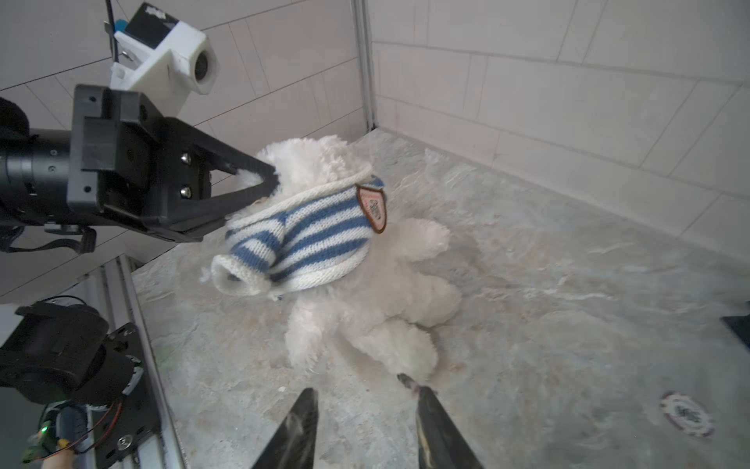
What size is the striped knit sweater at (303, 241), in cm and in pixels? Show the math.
Physical size ≈ 10.5 cm
Edges: (212, 276), (366, 218)
Size in the image = √((366 − 212)² + (276 − 218)²) = 165 px
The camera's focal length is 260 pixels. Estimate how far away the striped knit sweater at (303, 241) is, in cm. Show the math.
Depth = focal length × physical size / size in the image = 260 × 10.5 / 165 = 16.5 cm
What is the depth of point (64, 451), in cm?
31.9
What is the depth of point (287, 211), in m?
0.174
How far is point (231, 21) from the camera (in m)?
0.524
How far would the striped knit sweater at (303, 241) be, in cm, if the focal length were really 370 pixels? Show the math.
Depth = focal length × physical size / size in the image = 370 × 10.5 / 165 = 23.5 cm
